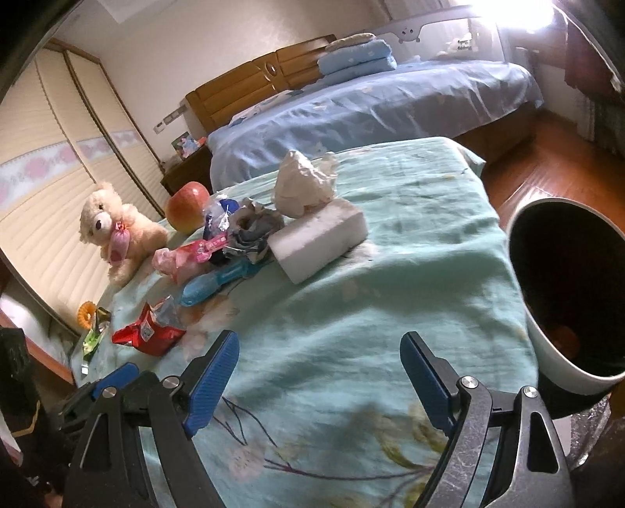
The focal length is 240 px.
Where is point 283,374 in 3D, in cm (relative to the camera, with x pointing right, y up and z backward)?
(-2.3, -7.1, -14.9)

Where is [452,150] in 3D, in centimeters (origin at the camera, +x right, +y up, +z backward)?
(17.4, 15.1, -24.8)

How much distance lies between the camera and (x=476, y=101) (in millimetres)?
568

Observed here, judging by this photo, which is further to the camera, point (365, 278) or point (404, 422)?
point (365, 278)

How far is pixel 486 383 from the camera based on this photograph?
0.300 feet

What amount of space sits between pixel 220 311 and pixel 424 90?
76.5 centimetres

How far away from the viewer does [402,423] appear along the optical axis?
10.1 centimetres

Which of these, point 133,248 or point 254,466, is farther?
point 133,248

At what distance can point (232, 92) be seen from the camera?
178.5 cm

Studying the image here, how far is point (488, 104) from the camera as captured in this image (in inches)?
23.42

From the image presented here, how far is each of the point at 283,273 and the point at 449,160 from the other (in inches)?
9.03

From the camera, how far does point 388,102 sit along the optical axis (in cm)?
50.6

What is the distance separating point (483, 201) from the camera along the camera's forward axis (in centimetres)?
17.7

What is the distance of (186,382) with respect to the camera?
0.236ft

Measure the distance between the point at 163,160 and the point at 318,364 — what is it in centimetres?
260.0

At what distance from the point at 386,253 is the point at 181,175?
2203 millimetres

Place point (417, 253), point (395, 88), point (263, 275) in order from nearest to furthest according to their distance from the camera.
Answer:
point (417, 253), point (263, 275), point (395, 88)
